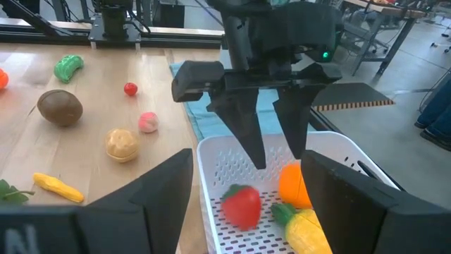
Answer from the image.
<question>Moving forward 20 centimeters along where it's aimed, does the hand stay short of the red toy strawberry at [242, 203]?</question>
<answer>No</answer>
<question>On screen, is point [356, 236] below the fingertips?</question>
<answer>Yes</answer>
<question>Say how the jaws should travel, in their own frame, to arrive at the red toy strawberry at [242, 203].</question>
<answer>0.8 centimeters right, 11.0 centimeters down, 10.6 centimeters forward</answer>
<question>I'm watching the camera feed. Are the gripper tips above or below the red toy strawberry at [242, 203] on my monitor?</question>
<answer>Above</answer>
